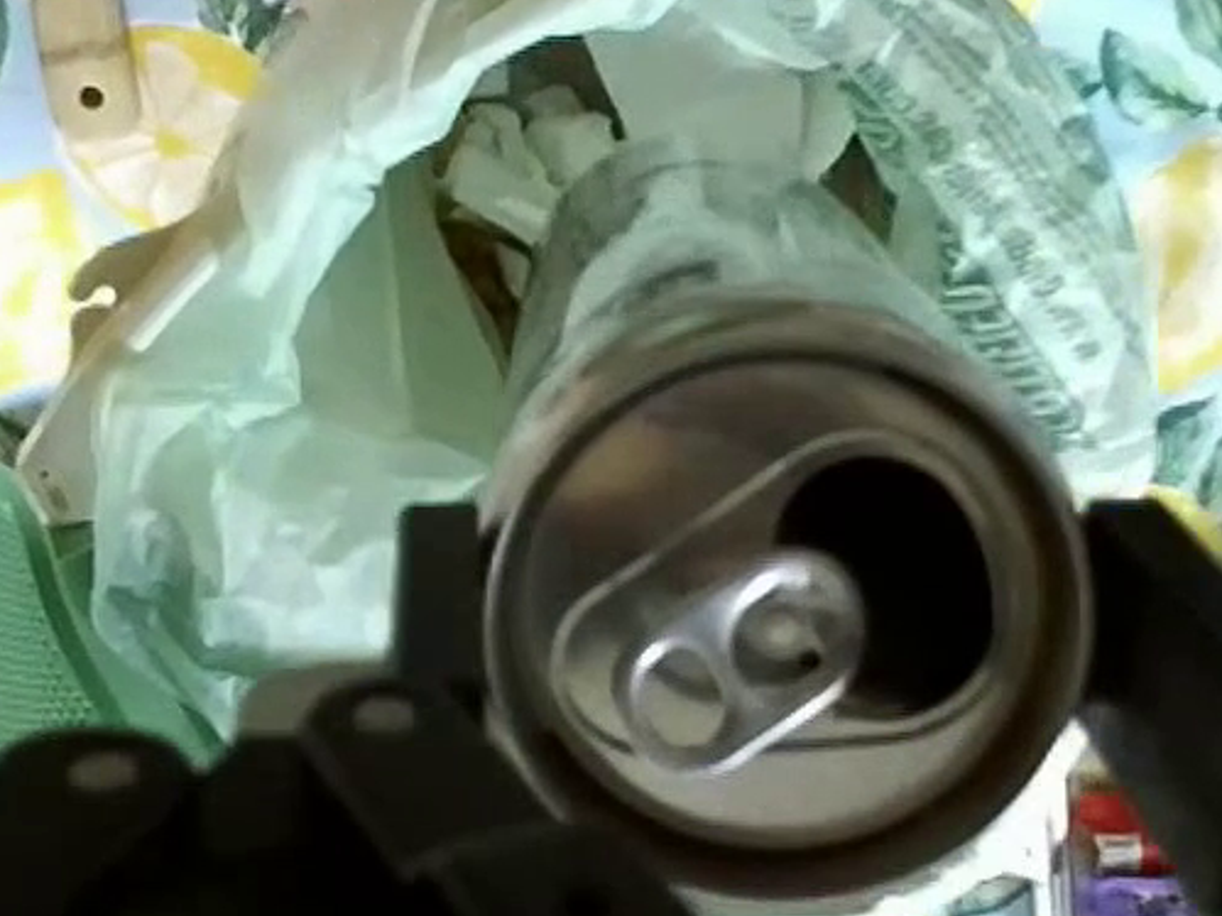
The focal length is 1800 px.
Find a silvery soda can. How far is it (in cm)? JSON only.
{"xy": [784, 579], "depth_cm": 15.8}
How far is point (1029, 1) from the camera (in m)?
0.547
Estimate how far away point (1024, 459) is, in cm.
15.7
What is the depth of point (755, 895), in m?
0.160
